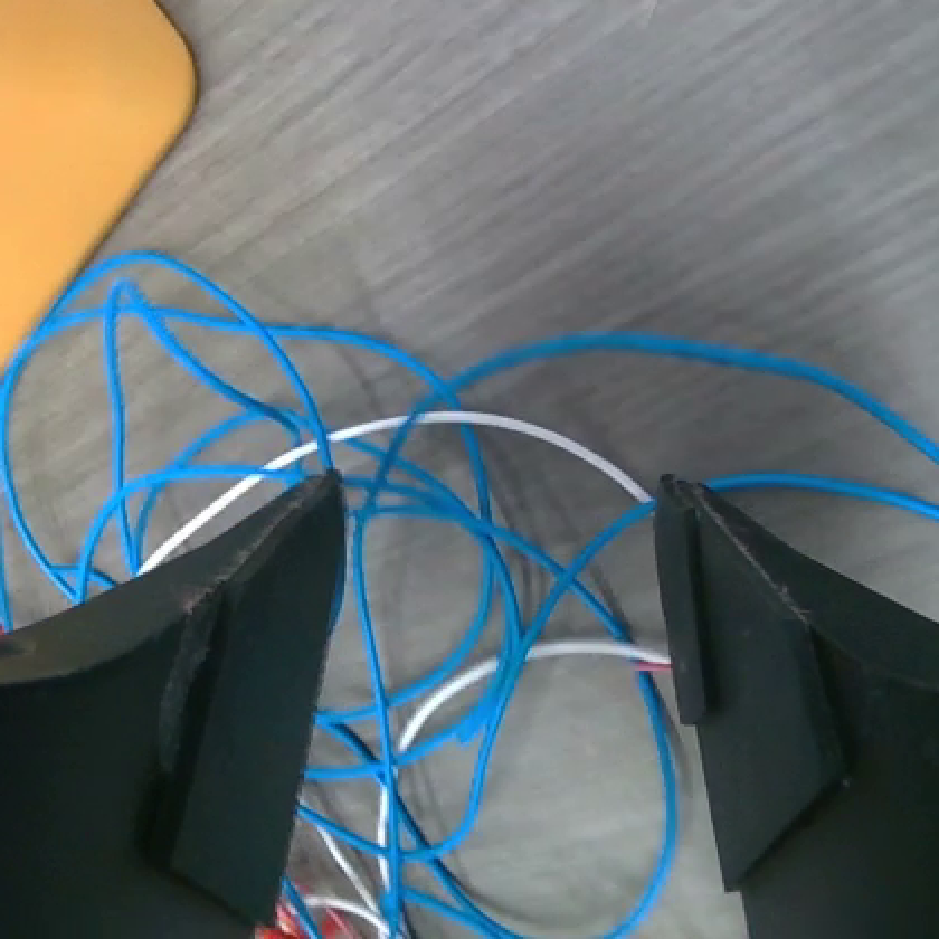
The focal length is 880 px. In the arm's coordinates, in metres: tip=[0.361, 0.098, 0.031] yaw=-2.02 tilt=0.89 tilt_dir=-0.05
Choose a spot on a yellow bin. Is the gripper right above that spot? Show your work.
Yellow bin: at (1, 83)
Spot straight below the gripper: (537, 492)
Gap right in the image: about -0.076 m
Gap up in the image: about 0.070 m
Image right, in the arm's axes = (cos(yaw), sin(yaw)) = (cos(-2.02), sin(-2.02)) = (-0.434, -0.901)
Image up, in the arm's axes = (-sin(yaw), cos(yaw)) = (0.901, -0.434)
Move = gap right * image right + gap up * image up = -0.076 * (-0.434, -0.901) + 0.070 * (0.901, -0.434) = (0.096, 0.038) m
Goal = tip + move = (0.361, 0.098) + (0.096, 0.038) = (0.457, 0.136) m
Distance to move = sqrt(0.096^2 + 0.038^2) = 0.103 m
Lined up (within 0.02 m)? 0.103 >= 0.02, so no
